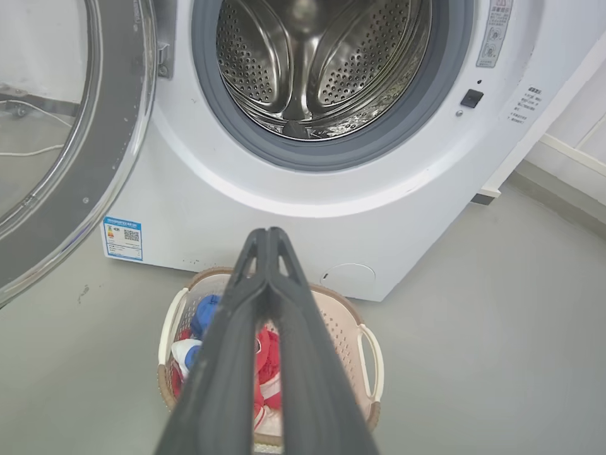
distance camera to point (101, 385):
45.7 cm.
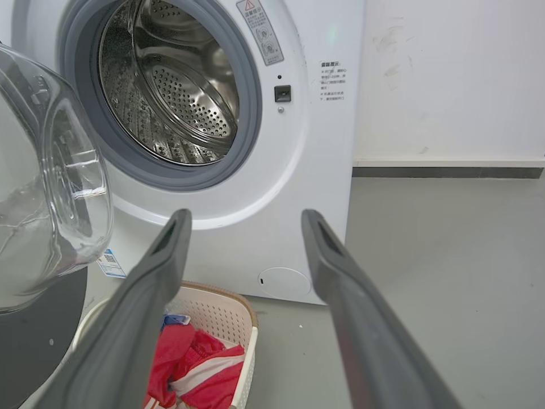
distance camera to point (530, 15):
75.3 cm.
